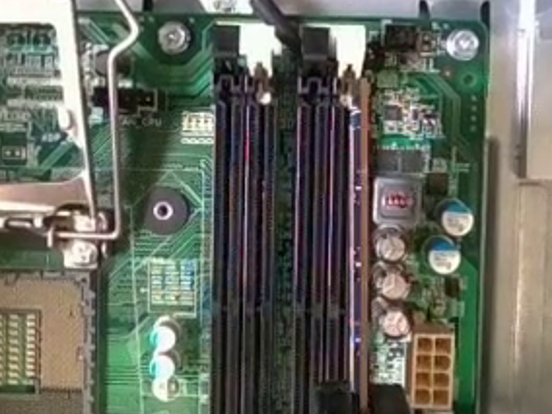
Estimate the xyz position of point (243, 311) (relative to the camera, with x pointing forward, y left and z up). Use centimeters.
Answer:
(19.2, 0.8, -2.6)

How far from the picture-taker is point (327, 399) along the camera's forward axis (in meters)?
0.152

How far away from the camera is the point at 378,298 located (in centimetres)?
18.7

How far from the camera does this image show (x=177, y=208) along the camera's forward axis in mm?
195

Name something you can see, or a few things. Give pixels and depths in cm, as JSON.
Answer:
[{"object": "ram", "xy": [360, 257], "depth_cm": 18.2}, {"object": "open processor socket", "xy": [12, 346], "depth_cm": 19.9}]

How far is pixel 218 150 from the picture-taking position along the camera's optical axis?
0.621ft

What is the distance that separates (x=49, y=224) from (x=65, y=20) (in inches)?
2.05

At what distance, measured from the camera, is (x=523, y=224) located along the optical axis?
20.5 centimetres

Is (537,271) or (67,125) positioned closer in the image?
(67,125)

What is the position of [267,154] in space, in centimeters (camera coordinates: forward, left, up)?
(18.8, 0.2, 1.3)

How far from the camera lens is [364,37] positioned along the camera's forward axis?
18.8 centimetres

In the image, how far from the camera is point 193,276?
0.197m

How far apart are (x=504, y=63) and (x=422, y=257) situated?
2.20 inches

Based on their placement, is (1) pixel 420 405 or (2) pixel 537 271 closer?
(1) pixel 420 405

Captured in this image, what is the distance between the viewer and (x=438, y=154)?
0.628 ft

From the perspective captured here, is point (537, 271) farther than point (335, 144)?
Yes

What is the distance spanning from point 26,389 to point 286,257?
0.075 m

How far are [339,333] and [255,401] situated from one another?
0.027m
